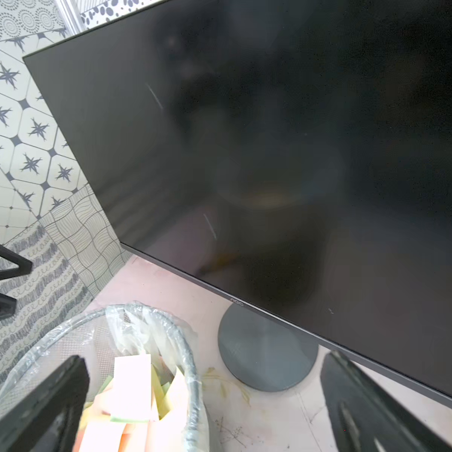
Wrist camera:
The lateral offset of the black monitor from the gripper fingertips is 9 centimetres to the right.
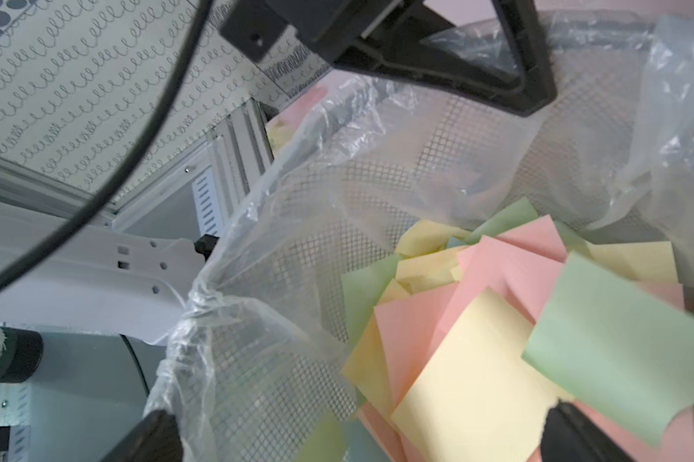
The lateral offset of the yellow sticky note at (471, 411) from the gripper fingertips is 5 centimetres to the right.
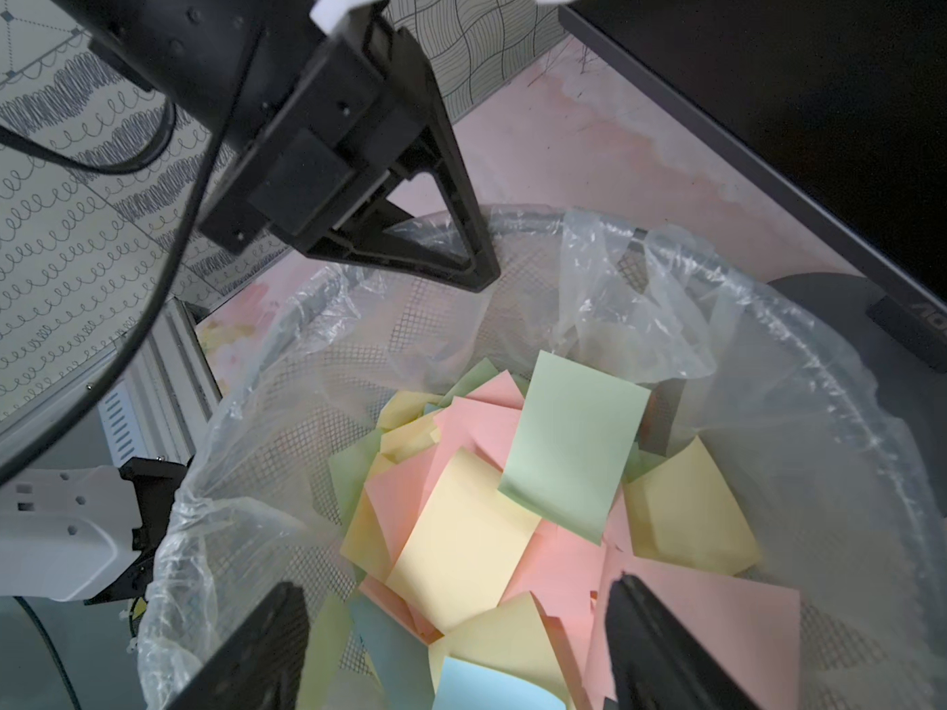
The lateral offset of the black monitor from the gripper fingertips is 19 centimetres to the right.
